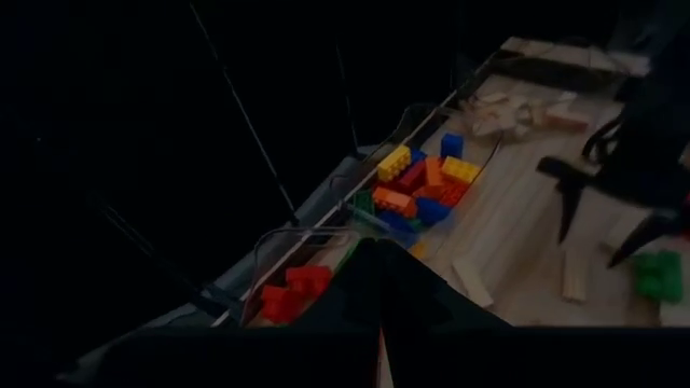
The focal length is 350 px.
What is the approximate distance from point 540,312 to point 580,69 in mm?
589

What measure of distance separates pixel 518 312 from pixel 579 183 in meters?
0.179

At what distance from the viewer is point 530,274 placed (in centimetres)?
48.4

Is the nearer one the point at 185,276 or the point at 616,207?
the point at 616,207

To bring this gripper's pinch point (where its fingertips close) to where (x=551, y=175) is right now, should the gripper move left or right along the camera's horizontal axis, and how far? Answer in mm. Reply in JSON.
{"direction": "right", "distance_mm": 240}

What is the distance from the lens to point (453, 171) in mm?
571

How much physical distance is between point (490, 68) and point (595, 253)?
0.516 m

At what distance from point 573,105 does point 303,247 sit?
608mm

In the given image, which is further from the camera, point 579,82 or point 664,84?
point 579,82

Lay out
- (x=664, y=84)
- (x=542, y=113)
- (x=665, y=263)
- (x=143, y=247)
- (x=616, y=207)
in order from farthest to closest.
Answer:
(x=143, y=247)
(x=542, y=113)
(x=616, y=207)
(x=665, y=263)
(x=664, y=84)

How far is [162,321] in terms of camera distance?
1.480 metres

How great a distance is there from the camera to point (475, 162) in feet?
2.113

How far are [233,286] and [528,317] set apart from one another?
137.2cm

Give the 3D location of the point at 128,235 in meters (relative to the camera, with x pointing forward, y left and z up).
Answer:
(1.209, 0.764, -0.131)

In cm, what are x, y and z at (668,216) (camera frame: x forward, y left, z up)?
(35.4, -32.9, -1.9)

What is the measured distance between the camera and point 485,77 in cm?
82.4

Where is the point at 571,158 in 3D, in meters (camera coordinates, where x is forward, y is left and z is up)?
(0.613, -0.397, 0.069)

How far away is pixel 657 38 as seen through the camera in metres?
0.809

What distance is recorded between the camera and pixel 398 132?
623 mm

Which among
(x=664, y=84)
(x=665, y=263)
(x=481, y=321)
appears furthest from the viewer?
(x=665, y=263)

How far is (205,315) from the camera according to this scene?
1512mm

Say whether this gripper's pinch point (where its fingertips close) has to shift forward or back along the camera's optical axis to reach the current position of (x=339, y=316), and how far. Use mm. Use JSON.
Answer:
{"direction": "back", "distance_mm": 49}

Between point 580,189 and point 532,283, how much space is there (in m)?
0.145

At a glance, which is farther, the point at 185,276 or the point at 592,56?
the point at 185,276

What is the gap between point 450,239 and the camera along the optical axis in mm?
543

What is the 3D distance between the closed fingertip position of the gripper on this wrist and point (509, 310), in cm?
42.1

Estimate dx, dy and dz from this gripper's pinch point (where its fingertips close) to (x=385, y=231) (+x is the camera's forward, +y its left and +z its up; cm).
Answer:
(41.5, -4.7, -3.1)
